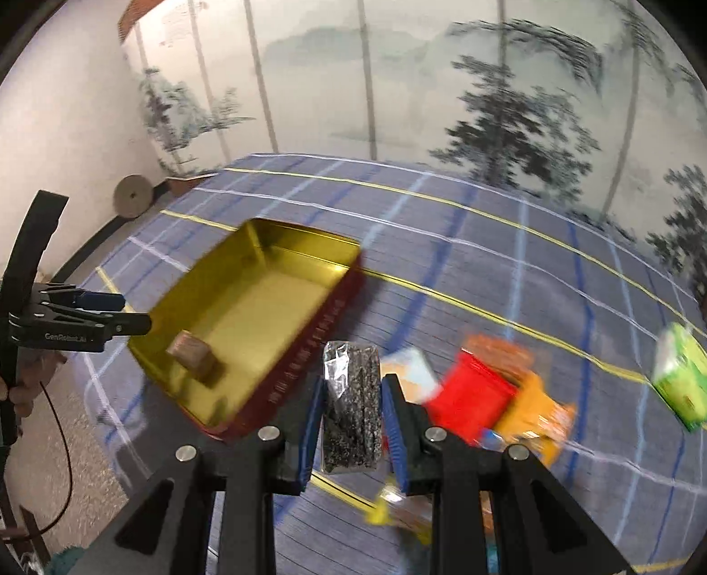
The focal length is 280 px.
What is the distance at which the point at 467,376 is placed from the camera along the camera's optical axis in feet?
0.66

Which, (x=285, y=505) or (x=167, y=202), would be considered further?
(x=167, y=202)

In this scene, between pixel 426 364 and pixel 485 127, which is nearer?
pixel 426 364

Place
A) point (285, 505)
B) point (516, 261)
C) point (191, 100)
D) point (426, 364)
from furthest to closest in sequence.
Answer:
point (191, 100) > point (516, 261) > point (426, 364) > point (285, 505)

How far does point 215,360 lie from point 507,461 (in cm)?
27.0

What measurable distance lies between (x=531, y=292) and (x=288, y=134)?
1242mm

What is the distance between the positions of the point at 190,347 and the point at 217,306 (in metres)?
0.08

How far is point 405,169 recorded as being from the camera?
556 millimetres

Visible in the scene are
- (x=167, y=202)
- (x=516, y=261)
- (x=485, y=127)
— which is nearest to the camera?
(x=516, y=261)

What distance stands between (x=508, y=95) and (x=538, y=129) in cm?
14.7

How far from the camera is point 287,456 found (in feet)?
0.22

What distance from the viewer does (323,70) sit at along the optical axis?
0.86 meters

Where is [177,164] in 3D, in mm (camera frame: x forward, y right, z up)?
(1644, -1317, 959)

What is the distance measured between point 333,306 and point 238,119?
144.9cm

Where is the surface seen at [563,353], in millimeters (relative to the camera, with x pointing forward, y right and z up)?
(228, 225, -66)

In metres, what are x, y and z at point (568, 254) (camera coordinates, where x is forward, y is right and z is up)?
(0.340, 0.340, 0.060)

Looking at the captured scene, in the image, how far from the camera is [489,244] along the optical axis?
358 mm

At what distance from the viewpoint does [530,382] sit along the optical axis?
0.19 metres

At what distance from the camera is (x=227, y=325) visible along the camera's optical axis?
0.29 m

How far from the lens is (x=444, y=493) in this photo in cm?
5.0

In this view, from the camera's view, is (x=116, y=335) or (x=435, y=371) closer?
(x=116, y=335)

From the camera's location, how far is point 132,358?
26.3 centimetres

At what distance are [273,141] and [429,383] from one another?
4.455 ft
